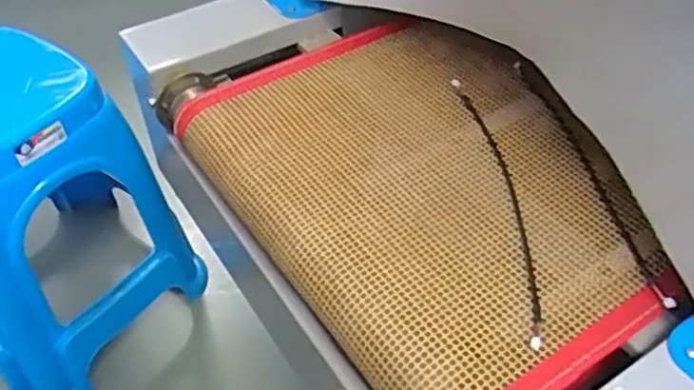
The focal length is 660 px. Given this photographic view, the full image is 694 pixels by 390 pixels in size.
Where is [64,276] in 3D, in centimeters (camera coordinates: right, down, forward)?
(-55.7, 16.0, 129.3)

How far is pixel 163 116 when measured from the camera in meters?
0.627

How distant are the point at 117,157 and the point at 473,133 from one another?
0.576 meters

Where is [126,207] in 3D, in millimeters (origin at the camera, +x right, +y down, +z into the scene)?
(-424, 25, 1265)

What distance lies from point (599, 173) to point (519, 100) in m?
0.107

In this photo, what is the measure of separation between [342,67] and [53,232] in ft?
2.950

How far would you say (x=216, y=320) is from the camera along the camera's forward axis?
1166 mm

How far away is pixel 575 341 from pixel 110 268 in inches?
41.80

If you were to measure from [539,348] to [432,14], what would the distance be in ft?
1.054

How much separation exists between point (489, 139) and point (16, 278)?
0.671 m

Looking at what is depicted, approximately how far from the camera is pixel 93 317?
100.2cm

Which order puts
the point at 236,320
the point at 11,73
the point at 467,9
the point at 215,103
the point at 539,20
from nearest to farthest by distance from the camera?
1. the point at 539,20
2. the point at 467,9
3. the point at 215,103
4. the point at 11,73
5. the point at 236,320

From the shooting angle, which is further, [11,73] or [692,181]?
[11,73]

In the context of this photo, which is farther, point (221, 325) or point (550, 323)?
point (221, 325)

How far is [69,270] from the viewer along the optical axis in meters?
1.295

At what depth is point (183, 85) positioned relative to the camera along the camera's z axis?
24.66 inches

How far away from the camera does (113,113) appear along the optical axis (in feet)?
3.059

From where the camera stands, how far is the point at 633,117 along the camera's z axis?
44.7cm

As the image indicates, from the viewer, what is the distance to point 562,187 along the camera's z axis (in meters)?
0.521

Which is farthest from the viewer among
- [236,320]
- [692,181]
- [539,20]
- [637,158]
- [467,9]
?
[236,320]

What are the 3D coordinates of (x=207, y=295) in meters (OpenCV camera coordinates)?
(-0.246, 0.177, 1.159)

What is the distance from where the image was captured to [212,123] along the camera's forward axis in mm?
600

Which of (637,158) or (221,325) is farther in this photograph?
(221,325)
